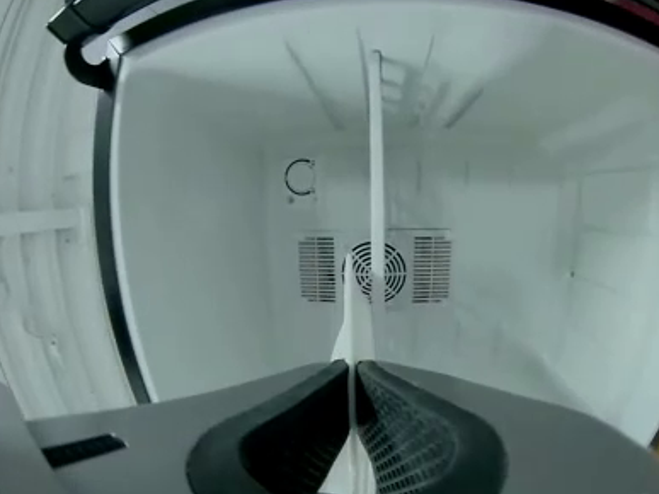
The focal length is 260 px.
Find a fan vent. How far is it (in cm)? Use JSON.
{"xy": [315, 249], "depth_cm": 33.9}
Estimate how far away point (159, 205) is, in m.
0.192
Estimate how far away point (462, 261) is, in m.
0.318
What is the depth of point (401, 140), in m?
0.307
